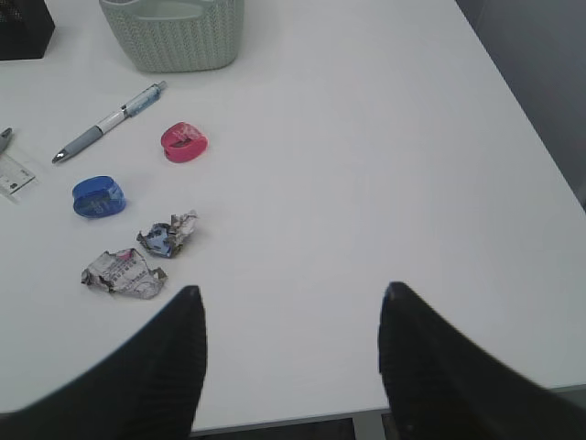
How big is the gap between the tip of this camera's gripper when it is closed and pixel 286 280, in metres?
0.252

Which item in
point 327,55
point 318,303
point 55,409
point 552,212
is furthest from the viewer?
point 327,55

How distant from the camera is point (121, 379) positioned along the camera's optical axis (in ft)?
0.247

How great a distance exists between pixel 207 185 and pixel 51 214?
14.1 cm

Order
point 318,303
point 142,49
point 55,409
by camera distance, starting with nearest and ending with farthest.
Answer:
point 55,409 → point 318,303 → point 142,49

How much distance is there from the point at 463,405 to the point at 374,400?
0.270 m

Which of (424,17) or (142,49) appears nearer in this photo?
(142,49)

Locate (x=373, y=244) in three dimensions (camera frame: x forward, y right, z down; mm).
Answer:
(391, 68, 36)

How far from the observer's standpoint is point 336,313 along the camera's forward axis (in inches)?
13.91

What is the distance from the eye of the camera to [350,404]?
1.030 ft

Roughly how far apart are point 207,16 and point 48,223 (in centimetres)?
25.5

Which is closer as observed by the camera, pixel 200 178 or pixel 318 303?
pixel 318 303

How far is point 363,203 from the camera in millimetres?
417

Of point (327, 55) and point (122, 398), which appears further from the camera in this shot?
point (327, 55)

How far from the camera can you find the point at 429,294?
1.189ft

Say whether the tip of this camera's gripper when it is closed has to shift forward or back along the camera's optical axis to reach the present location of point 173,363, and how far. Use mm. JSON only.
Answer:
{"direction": "back", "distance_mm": 31}

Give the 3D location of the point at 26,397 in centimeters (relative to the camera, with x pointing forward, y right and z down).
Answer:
(31.9, -18.9, 13.7)

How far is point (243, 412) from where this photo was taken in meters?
0.311

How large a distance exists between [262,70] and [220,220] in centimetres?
21.9

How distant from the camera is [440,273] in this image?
0.373m

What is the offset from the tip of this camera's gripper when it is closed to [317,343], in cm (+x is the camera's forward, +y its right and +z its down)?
(21.8, 1.8, 8.1)

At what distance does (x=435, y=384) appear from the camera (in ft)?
0.266

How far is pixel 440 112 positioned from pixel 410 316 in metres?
0.433

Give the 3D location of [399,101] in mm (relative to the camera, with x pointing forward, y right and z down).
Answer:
(501, 117, -113)

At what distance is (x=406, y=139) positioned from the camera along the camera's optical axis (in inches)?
18.34

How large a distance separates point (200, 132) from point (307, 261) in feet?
0.623

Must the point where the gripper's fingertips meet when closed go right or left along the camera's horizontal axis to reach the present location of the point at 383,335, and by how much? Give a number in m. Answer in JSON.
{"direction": "right", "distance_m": 0.024}
